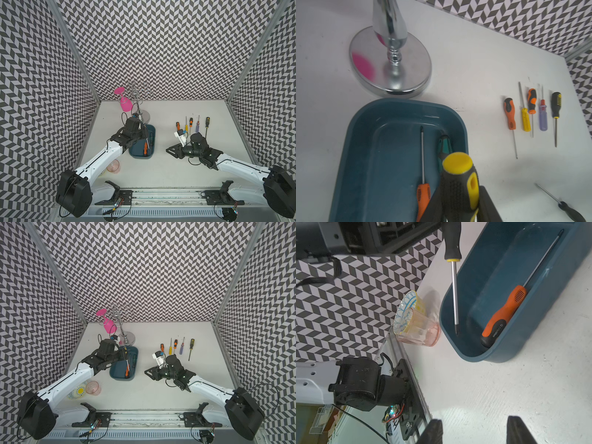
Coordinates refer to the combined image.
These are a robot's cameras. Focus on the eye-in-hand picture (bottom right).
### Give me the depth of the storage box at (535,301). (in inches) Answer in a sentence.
The depth is 7.9 in.

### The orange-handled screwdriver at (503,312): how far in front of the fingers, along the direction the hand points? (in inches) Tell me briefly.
Roughly 7.1 in ahead of the tips.

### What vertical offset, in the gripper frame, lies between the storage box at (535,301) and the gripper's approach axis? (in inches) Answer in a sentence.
Go 0.7 in up.

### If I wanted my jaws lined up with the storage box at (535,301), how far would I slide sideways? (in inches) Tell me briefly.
Just about 3.0 in right.

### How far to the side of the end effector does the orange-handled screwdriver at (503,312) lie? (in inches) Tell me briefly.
Around 2.2 in right.

